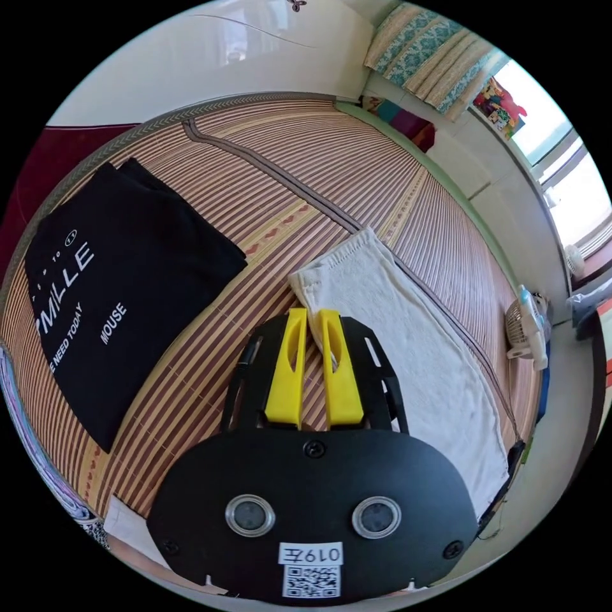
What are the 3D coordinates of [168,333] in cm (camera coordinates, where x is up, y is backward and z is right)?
(-2.2, -14.7, -14.0)

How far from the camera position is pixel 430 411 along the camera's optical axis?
8.76 inches

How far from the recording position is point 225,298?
0.188m

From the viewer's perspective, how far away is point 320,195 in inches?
11.05

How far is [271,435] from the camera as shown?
51 mm

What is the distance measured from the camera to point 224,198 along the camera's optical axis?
0.719 ft

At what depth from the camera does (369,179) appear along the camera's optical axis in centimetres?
34.8

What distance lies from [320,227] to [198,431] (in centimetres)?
31.0

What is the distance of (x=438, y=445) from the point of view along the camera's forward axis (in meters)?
0.208

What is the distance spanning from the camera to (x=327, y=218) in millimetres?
269

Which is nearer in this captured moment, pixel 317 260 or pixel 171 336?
pixel 171 336

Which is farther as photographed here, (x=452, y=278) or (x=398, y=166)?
(x=398, y=166)

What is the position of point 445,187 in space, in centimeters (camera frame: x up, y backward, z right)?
(61.5, -60.4, 67.7)

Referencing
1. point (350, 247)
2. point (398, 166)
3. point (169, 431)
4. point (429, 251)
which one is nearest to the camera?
point (169, 431)

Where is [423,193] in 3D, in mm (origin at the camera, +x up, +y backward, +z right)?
(391, -447, 381)

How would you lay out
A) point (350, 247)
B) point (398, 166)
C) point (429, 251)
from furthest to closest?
1. point (398, 166)
2. point (429, 251)
3. point (350, 247)

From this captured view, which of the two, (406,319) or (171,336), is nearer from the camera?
(171,336)

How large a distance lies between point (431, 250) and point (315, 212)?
0.286m

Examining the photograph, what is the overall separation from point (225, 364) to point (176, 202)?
0.634 feet

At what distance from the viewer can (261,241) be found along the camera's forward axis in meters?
0.222

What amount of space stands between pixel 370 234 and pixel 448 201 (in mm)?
664

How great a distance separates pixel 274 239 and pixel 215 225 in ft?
0.274

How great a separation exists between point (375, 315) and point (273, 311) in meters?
0.135
